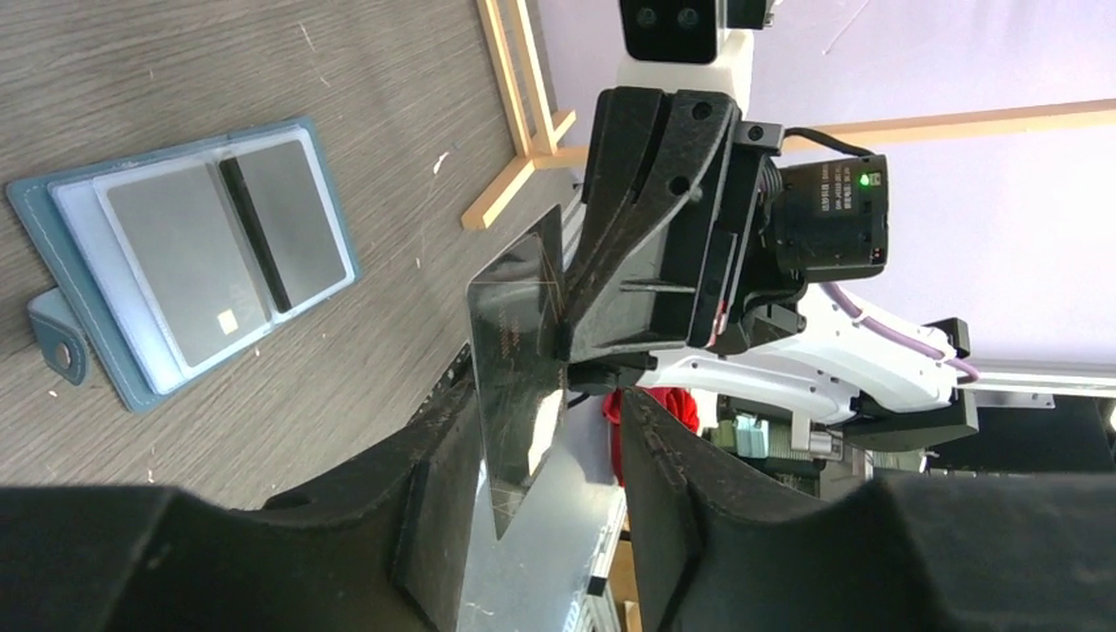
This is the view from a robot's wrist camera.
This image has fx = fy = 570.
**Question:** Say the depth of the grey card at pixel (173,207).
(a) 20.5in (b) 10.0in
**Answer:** (b) 10.0in

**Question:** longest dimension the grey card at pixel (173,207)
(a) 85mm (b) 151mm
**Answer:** (a) 85mm

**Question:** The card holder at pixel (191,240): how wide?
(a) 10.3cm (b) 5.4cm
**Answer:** (a) 10.3cm

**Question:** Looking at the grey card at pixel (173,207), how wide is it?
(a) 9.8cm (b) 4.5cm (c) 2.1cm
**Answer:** (b) 4.5cm

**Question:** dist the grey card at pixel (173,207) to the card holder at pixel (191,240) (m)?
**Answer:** 0.016m

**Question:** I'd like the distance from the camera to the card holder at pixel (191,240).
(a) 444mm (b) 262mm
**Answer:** (b) 262mm

